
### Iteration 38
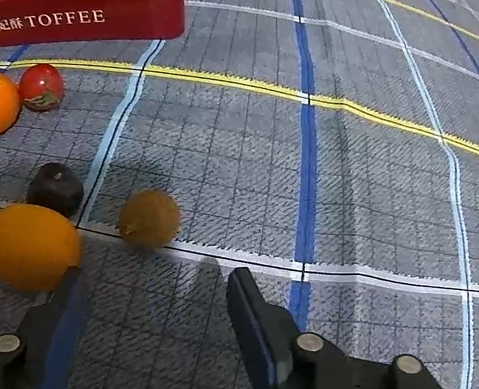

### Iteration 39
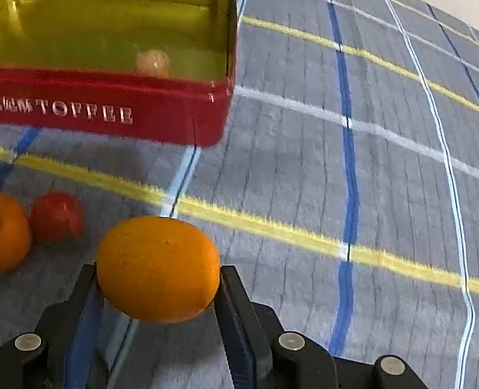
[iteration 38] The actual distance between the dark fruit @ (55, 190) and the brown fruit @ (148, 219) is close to 4.4 cm.
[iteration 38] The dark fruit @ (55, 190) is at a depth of 13.6 cm.
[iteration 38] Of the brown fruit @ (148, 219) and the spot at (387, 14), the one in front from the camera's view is the brown fruit @ (148, 219).
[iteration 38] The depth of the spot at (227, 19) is 25.5 cm.
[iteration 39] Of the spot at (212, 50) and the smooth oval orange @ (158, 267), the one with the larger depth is the spot at (212, 50).
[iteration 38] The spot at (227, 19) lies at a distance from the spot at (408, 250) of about 21.1 cm.
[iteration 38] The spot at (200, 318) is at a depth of 13.6 cm.
